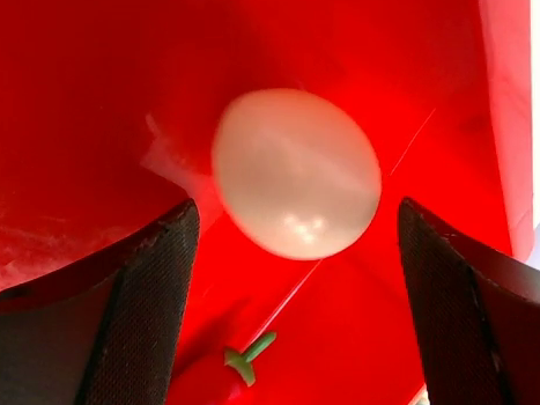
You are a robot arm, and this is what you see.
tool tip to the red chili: 9.8 centimetres
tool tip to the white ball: 2.2 centimetres
